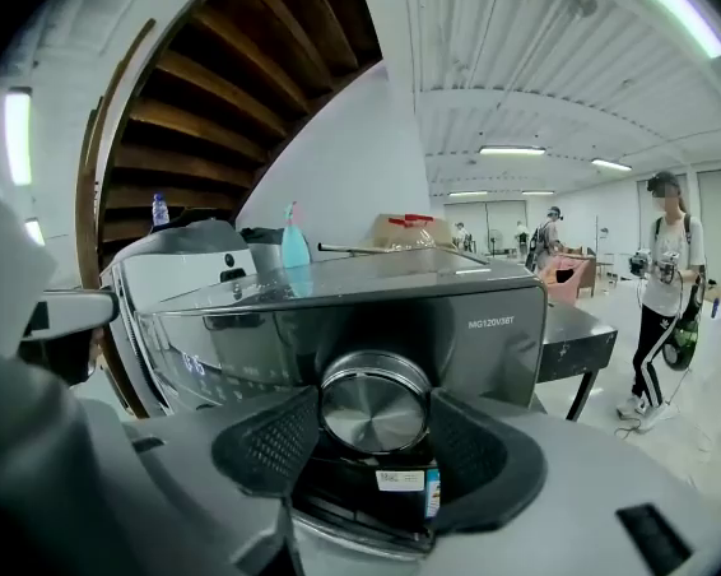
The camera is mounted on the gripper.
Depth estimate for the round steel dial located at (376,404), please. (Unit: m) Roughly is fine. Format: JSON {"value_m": 0.09}
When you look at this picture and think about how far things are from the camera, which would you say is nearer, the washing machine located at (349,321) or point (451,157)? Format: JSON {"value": "washing machine located at (349,321)"}
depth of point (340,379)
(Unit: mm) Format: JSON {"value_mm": 88}
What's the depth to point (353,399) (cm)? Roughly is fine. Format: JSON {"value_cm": 9}
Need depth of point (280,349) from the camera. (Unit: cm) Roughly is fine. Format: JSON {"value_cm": 12}
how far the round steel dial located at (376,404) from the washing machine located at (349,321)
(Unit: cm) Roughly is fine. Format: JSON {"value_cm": 4}
